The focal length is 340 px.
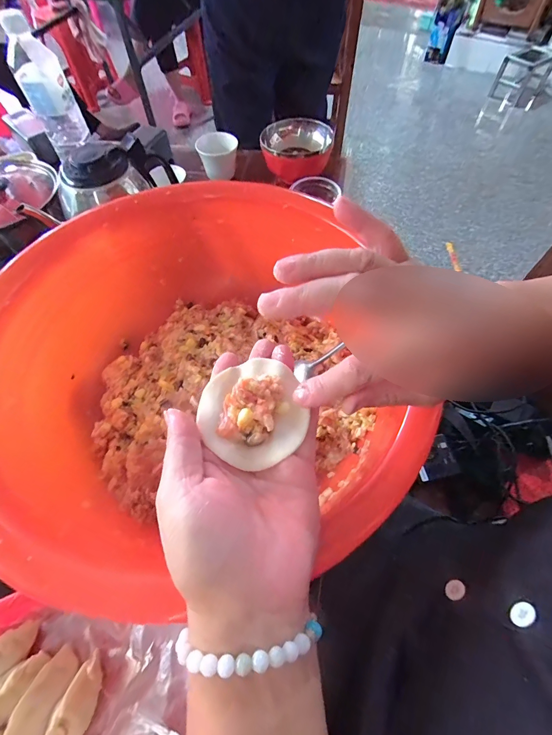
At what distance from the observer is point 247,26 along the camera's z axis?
856 millimetres

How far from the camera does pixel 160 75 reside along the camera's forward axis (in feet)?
6.77

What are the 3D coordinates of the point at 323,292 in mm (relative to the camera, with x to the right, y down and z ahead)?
(25, -39, 175)

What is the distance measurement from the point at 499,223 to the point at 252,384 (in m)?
2.02

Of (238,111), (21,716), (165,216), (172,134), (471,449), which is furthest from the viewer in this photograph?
(172,134)

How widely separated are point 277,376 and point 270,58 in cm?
110.9

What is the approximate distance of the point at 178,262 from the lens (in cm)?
43.9

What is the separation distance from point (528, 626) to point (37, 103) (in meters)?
0.84

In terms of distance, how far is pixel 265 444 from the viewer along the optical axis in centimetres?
20.9

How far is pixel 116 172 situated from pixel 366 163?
6.534 feet

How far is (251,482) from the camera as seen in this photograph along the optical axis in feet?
0.66

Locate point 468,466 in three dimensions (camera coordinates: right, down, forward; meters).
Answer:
(0.334, 0.173, 0.584)

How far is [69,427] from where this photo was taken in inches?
13.76

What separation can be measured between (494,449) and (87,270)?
675 mm

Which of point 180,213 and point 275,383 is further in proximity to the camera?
point 180,213

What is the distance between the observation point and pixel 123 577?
0.20 m

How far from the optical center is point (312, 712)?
0.492 feet

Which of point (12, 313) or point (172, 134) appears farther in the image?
point (172, 134)

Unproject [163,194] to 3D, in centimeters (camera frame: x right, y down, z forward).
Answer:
(-12.8, -19.6, 37.9)

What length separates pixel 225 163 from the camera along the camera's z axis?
1.962 ft

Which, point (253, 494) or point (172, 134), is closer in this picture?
point (253, 494)

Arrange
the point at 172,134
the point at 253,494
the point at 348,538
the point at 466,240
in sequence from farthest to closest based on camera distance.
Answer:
1. the point at 172,134
2. the point at 466,240
3. the point at 348,538
4. the point at 253,494

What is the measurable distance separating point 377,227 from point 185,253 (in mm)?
301
